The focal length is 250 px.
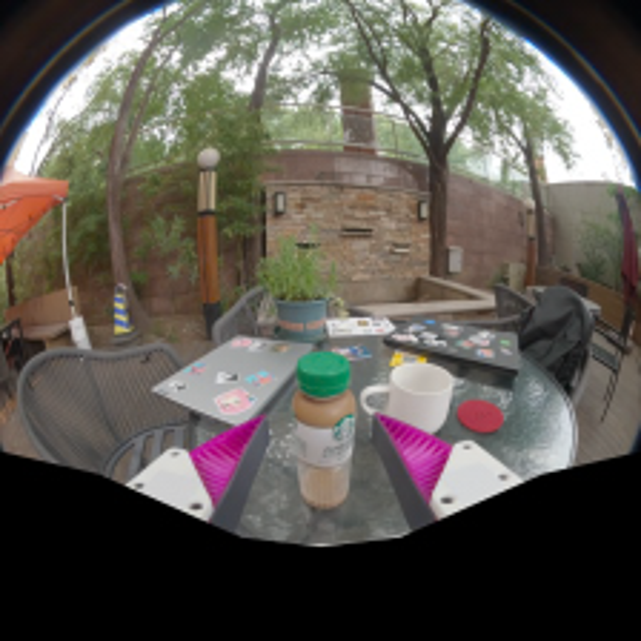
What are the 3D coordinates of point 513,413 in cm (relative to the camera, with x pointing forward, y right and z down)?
(31.0, 33.4, 16.3)

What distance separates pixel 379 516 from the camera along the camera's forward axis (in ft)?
0.64

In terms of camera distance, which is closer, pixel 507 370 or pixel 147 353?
pixel 507 370

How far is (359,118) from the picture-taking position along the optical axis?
3.15 metres

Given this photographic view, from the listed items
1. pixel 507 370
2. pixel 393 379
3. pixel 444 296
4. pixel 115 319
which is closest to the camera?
pixel 393 379

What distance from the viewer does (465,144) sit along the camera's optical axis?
140.30 inches

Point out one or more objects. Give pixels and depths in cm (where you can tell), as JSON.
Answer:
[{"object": "glass bottle", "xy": [324, 436]}, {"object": "potted plant", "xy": [296, 281]}, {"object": "round glass table", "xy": [273, 493]}, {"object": "black bag", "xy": [559, 333]}, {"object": "white mug", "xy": [422, 393]}, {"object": "red round lid", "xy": [482, 416], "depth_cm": 32.3}]

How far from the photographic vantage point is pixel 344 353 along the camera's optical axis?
0.59m

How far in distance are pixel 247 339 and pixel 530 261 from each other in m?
5.39

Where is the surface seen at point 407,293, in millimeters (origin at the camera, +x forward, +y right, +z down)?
(4102, 1489, -445)

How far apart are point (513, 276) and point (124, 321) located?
7.04m

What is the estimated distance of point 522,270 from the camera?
4.36 metres

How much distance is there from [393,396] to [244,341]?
0.43 m

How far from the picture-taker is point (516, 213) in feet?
14.15

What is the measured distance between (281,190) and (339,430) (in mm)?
3642

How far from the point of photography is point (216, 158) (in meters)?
2.09

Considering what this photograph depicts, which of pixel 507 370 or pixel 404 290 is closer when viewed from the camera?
pixel 507 370

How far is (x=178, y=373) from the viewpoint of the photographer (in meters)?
0.45
